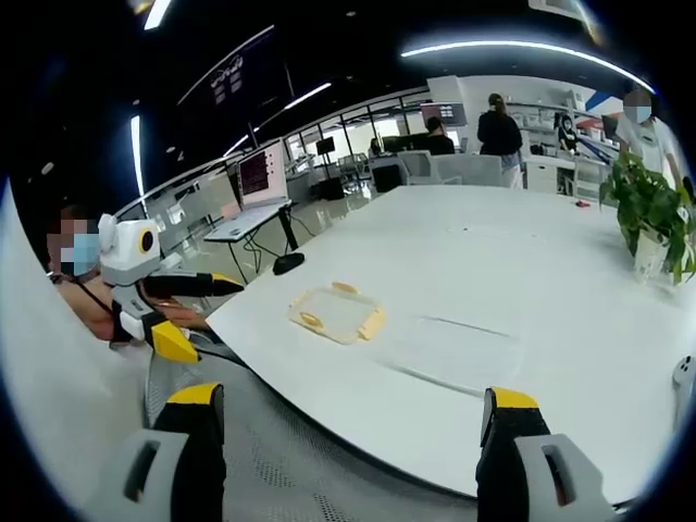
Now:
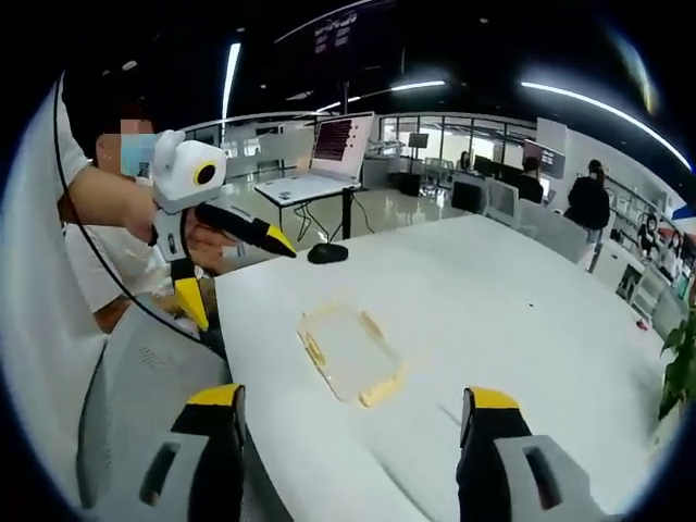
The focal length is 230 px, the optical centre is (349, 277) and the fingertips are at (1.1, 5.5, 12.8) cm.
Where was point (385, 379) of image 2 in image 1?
[370, 314]
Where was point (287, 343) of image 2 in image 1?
[284, 328]
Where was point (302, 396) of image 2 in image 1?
[312, 354]
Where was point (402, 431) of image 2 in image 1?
[403, 342]
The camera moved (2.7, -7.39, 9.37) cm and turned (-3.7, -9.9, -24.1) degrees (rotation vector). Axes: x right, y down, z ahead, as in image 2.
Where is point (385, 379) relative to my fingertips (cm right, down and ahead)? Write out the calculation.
Same point in image 1: (370, 314)
Lens distortion: too large to triangulate
Estimated depth ≈ 29.1 cm
Right of the camera ≈ 4.9 cm
Down from the camera ≈ 13.9 cm
From the fingertips = (right, down, depth) - fingertips = (4.9, 13.9, 29.1) - (1.1, 5.5, 12.8) = (3.8, 8.4, 16.3) cm
Between the fingers? no
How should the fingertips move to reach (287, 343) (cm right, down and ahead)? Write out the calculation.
Same point in image 1: (284, 328)
Lens distortion: small
Corrected for the turn = (284, 328) rotated by (3.7, 9.9, 24.1) degrees = (313, 290)
Parallax in y = 290 - 343 = -53 px
Pixels from centre = 290 - 277 = 13 px
Depth = (focal length · move down - pixels from centre · move ahead) / parallax = (230 · (-7.39) - 13 · 9.37) / (-53) = (-1699.7 - 121.81) / (-53) = -1821.51 / (-53) = 34.4 cm
Right of the camera ≈ -9.8 cm
Down from the camera ≈ 10.3 cm
From the fingertips = (right, down, depth) - fingertips = (-9.8, 10.3, 34.4) - (1.1, 5.5, 12.8) = (-10.9, 4.8, 21.6) cm
Between the fingers? no
